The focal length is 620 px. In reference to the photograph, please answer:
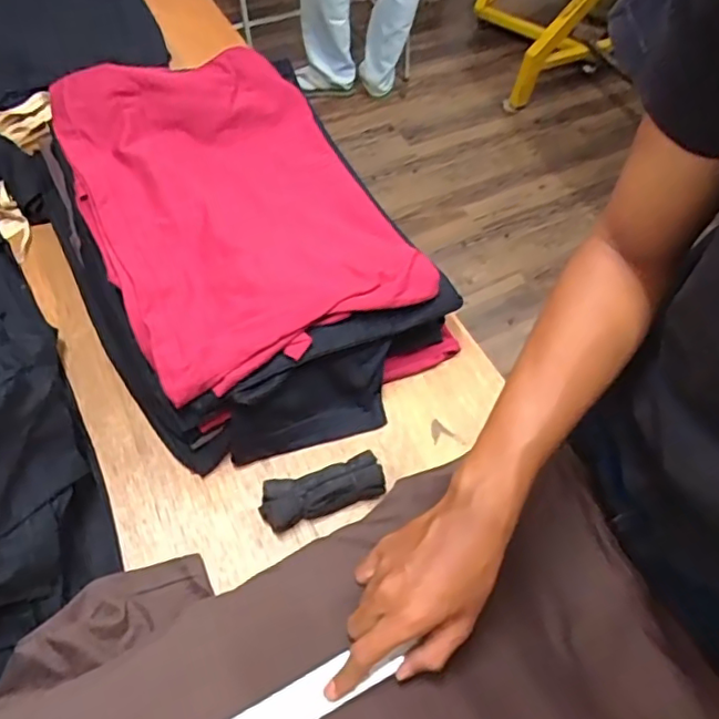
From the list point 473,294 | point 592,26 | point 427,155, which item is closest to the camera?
point 473,294

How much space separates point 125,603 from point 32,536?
10.7 cm

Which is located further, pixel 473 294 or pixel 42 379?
pixel 473 294

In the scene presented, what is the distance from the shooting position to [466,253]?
1.910m

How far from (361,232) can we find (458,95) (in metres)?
1.849

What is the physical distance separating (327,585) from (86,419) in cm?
33.5

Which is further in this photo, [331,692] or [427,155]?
[427,155]

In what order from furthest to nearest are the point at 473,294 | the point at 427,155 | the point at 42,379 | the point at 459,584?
the point at 427,155 → the point at 473,294 → the point at 42,379 → the point at 459,584

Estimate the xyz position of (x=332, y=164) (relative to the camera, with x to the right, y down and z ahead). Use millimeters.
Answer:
(-37, -272, 858)

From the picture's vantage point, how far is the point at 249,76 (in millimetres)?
871

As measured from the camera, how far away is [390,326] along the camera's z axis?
67.5 centimetres

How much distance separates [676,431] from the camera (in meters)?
0.456

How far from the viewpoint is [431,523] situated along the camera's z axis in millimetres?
482

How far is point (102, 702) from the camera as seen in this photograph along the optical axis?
1.559 ft

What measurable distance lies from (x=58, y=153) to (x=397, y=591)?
29.30 inches

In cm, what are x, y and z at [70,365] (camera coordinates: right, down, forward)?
(-32.9, 0.6, 71.1)

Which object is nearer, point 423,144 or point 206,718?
point 206,718

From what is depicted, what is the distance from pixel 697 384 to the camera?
41.2cm

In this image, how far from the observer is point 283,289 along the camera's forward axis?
0.674m

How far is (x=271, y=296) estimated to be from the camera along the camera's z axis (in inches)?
26.03

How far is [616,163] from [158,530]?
216.1cm

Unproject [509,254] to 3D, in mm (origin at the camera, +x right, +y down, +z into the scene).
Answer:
(468, -330, 1938)

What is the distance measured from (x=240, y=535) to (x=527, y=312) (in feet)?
4.419
